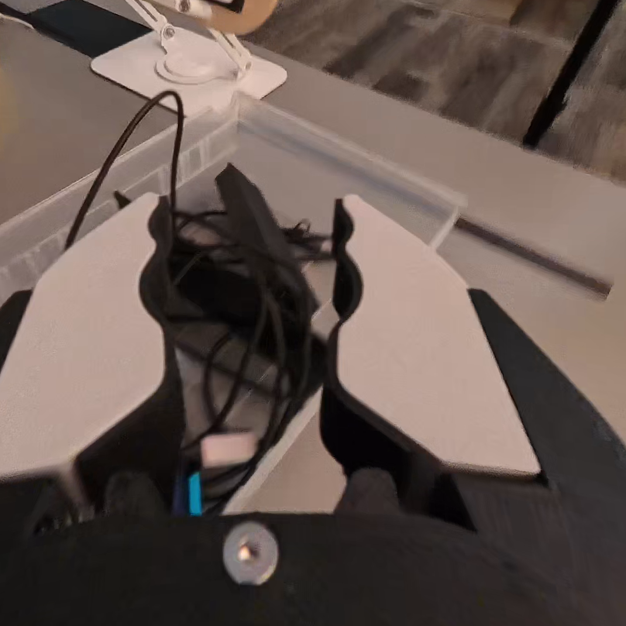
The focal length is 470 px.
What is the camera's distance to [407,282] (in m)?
0.097

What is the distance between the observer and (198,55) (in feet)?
1.840

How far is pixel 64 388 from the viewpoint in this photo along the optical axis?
0.072m

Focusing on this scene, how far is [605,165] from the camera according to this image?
5.741 feet

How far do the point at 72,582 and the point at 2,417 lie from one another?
0.029 metres

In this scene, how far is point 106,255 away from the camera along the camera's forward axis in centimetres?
9.7

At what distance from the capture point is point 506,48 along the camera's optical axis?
7.323 ft

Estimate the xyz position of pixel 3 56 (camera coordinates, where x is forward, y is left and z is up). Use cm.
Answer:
(52.8, 41.2, 34.2)

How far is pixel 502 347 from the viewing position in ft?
0.285

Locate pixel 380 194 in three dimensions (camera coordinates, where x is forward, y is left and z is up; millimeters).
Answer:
(369, -51, 98)

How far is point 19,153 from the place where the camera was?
438mm

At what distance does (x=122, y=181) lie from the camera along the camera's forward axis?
31.6 cm

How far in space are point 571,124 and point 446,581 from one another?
223.1 centimetres

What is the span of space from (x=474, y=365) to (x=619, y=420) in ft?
1.140

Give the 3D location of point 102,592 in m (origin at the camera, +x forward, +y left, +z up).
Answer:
(0.051, 0.022, -0.027)
